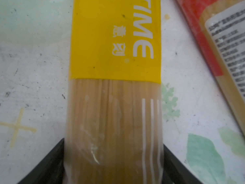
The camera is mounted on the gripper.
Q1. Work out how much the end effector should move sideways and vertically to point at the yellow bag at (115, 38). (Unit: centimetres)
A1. right: 0.5, up: 7.8

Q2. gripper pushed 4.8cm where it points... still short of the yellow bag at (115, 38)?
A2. No.

